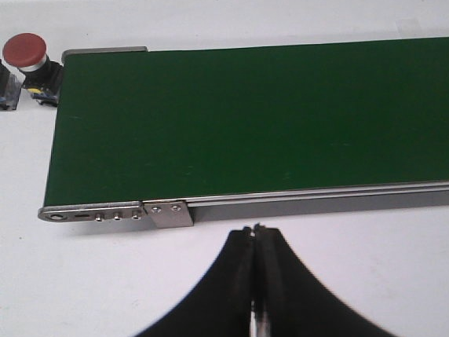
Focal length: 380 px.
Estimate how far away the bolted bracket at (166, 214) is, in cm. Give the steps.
Actual span ~ 3.5 cm
Endpoints: (147, 214), (189, 214)
Span in the image = 189 - 147 = 42 px
Depth = focal length * actual span / span in the image = 380 * 3.5 / 42 = 31.7 cm
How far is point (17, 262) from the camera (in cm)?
35.1
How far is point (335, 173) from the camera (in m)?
0.319
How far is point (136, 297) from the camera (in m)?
0.342
